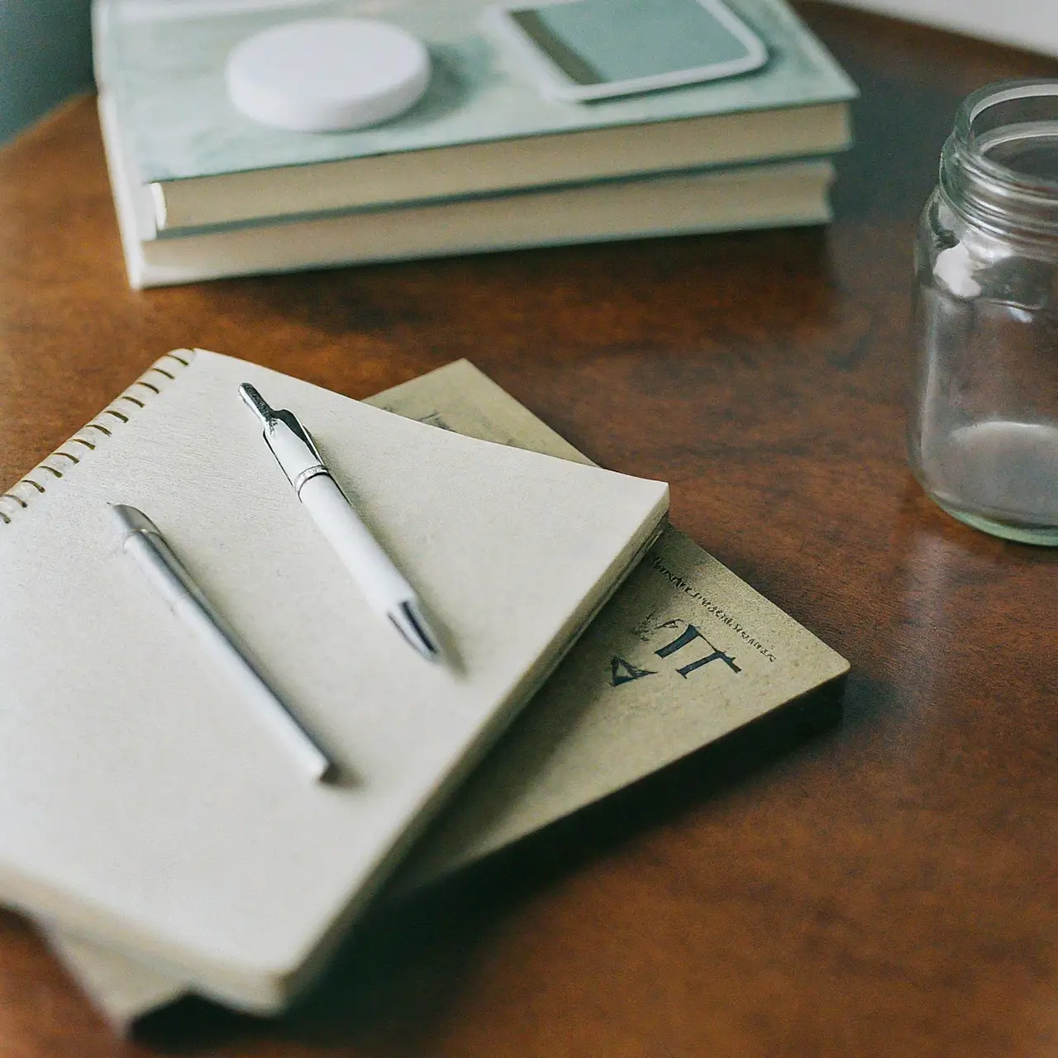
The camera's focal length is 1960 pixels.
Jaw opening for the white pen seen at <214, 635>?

Roughly 0.009 meters.

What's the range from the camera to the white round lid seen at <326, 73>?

0.923 meters or so.

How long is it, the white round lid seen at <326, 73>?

It's 0.095 meters long.

